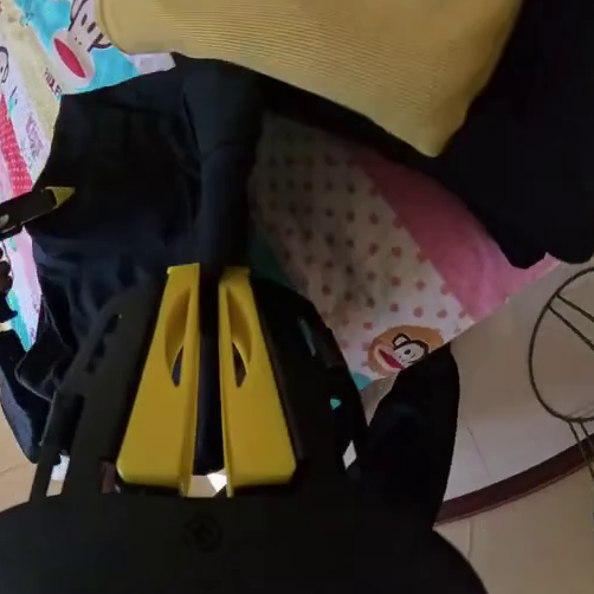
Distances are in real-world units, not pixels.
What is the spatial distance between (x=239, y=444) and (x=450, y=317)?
0.210 meters

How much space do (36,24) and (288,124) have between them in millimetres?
629

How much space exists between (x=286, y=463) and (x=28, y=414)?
2.313 feet

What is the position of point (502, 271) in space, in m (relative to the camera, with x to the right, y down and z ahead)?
(0.143, -0.015, 0.213)

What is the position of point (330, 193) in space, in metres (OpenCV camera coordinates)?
(0.027, -0.075, 0.240)

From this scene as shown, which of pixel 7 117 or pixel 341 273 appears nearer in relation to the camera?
pixel 341 273

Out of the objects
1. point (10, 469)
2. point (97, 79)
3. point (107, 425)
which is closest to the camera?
point (107, 425)

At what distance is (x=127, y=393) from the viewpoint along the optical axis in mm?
67

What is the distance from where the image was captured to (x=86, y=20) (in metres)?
0.312

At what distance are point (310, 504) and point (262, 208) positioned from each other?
0.240 m

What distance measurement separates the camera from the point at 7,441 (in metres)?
0.854

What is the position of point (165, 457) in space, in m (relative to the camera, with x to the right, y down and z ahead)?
(-0.025, 0.033, 0.058)

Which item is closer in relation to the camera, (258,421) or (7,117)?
(258,421)

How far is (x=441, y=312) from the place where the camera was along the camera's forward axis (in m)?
0.233

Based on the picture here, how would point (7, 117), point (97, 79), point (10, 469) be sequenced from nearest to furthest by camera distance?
point (97, 79), point (7, 117), point (10, 469)

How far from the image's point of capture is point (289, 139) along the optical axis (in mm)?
243

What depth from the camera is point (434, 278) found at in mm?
224

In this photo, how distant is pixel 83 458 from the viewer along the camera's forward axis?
53 millimetres

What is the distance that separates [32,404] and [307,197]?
2.173 ft

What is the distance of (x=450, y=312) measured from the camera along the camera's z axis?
0.764 ft

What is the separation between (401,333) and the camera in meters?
0.247

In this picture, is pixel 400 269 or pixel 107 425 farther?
pixel 400 269

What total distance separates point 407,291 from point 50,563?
234 millimetres
